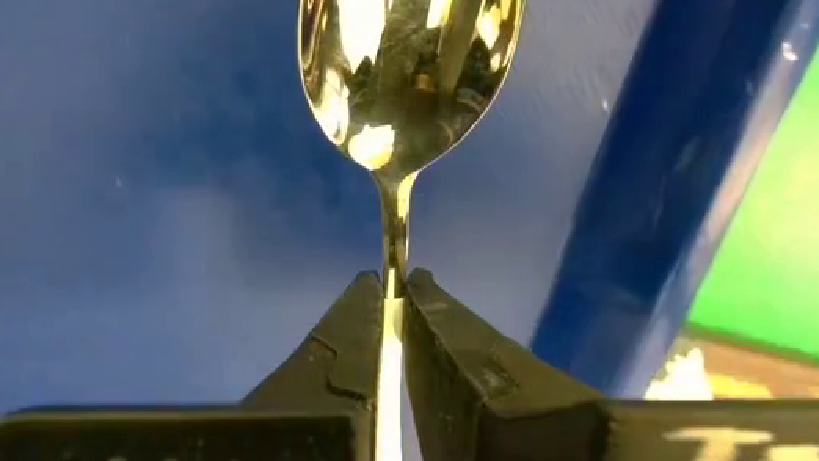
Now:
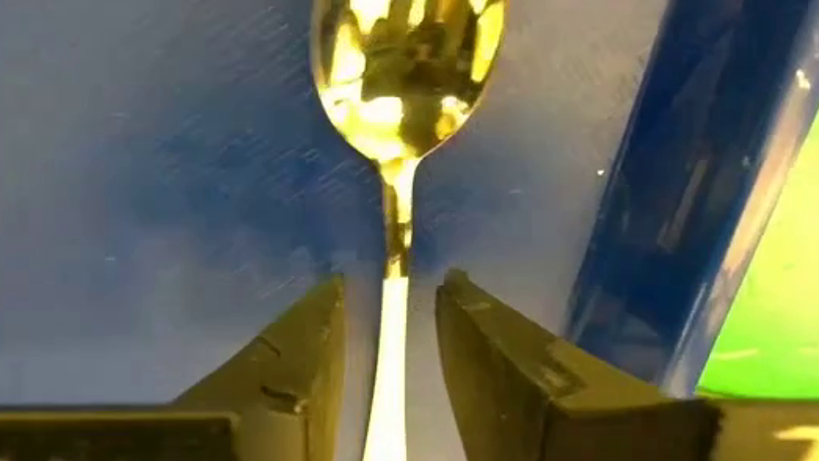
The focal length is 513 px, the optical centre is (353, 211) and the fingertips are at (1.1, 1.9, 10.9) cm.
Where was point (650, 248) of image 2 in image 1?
[628, 235]
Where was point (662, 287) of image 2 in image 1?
[639, 269]
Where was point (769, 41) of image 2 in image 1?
[760, 4]
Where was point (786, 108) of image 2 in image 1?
[770, 83]
